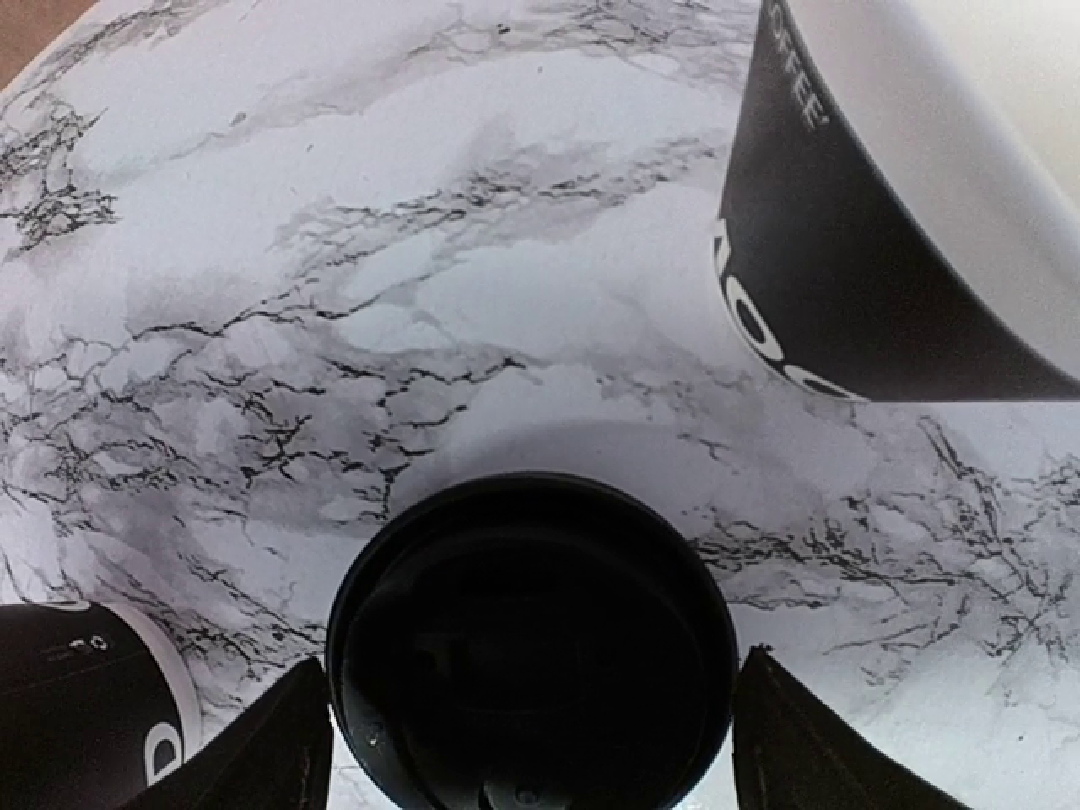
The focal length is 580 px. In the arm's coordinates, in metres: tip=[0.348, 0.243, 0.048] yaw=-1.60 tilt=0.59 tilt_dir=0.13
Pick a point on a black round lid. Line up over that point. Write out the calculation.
Black round lid: at (530, 640)
Spot straight below the gripper: (532, 695)
Error right in the picture ~ 0.001 m
Error up in the picture ~ 0.011 m
Picture right, in the arm's axes = (cos(yaw), sin(yaw)) = (cos(-1.60), sin(-1.60)) = (-0.029, -1.000)
Picture up, in the arm's axes = (-sin(yaw), cos(yaw)) = (1.000, -0.029)
Move = error right * picture right + error up * picture up = 0.001 * (-0.029, -1.000) + 0.011 * (1.000, -0.029) = (0.011, -0.001) m
Target = tip + move = (0.348, 0.243) + (0.011, -0.001) = (0.359, 0.242) m
Distance to move = sqrt(0.011**2 + (-0.001)**2) = 0.011 m
Lined up before the move (within 0.02 m)? 0.011 < 0.02, so yes
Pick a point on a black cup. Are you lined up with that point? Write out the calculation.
Black cup: at (98, 709)
Spot straight below the gripper: (532, 695)
Error right in the picture ~ -0.101 m
Error up in the picture ~ -0.019 m
Picture right, in the arm's axes = (cos(yaw), sin(yaw)) = (cos(-1.60), sin(-1.60)) = (-0.029, -1.000)
Picture up, in the arm's axes = (-sin(yaw), cos(yaw)) = (1.000, -0.029)
Move = error right * picture right + error up * picture up = -0.101 * (-0.029, -1.000) + (-0.019) * (1.000, -0.029) = (-0.016, 0.102) m
Target = tip + move = (0.348, 0.243) + (-0.016, 0.102) = (0.332, 0.345) m
Distance to move = sqrt((-0.016)**2 + 0.102**2) = 0.103 m
Lined up (within 0.02 m)? 0.103 >= 0.02, so no
